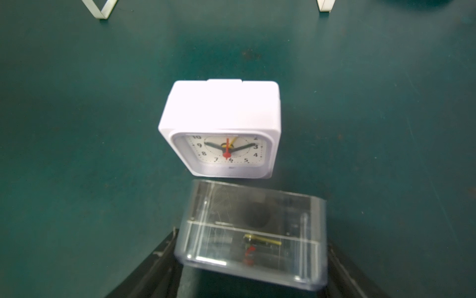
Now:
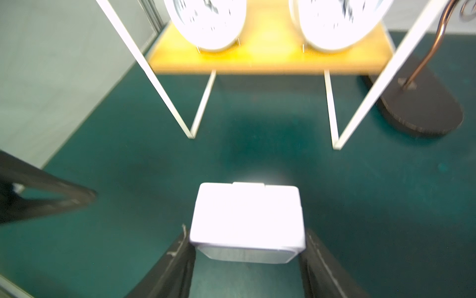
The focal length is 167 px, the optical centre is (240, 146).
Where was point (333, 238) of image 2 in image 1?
[335, 110]
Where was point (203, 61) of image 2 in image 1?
out of view
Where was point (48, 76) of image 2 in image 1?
out of view
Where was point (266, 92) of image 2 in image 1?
out of view
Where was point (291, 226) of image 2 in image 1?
moved
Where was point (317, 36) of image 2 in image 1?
out of view
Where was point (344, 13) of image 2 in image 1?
out of view
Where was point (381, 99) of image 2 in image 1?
out of view
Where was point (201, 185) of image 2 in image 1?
moved
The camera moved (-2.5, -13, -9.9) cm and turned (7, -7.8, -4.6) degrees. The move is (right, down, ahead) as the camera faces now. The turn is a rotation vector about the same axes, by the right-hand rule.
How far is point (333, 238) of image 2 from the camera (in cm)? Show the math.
In image 1: (335, 110)
Lens distortion: small, but non-square pixels can throw off triangulation
Depth by eye ≈ 24.4 cm
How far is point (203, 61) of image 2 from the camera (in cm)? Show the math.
In image 1: out of view, so can't triangulate
Depth by eye ≈ 20.9 cm
